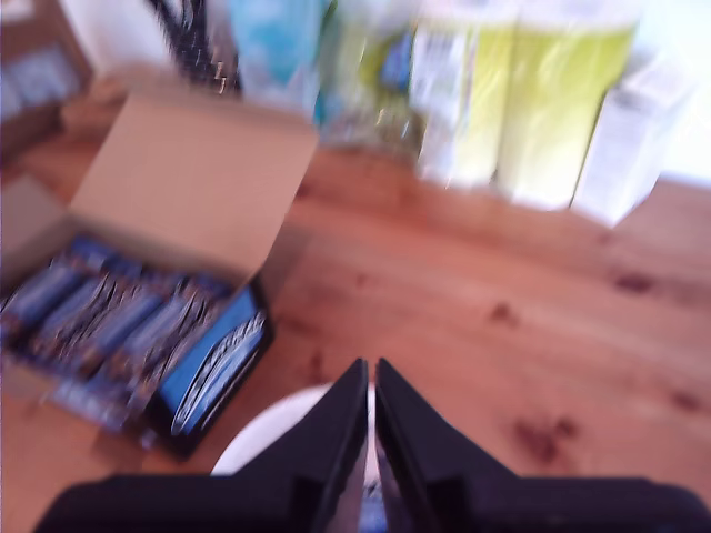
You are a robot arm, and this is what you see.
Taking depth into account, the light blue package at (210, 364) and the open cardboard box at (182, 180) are 0.186 m apart.
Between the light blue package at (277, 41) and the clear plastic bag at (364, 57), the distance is 0.116 m.
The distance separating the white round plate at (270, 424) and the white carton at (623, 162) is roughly 0.441 m.
